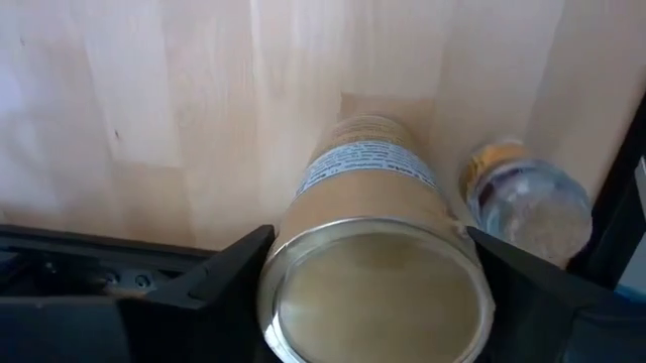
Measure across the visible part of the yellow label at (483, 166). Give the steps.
Physical size ≈ 3.3 cm
Edges: (459, 184), (516, 143)
Apparent size = √((516 - 459)² + (184 - 143)²) = 70 px
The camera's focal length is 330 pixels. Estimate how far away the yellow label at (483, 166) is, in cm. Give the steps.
Distance = focal length · physical size / apparent size = 330 · 3.3 / 70 = 15.6 cm
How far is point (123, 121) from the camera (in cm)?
19.0
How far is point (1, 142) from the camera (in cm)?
20.8
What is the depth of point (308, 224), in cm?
7.8
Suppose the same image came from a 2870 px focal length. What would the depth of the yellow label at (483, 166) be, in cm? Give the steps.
Distance = focal length · physical size / apparent size = 2870 · 3.3 / 70 = 135.3 cm
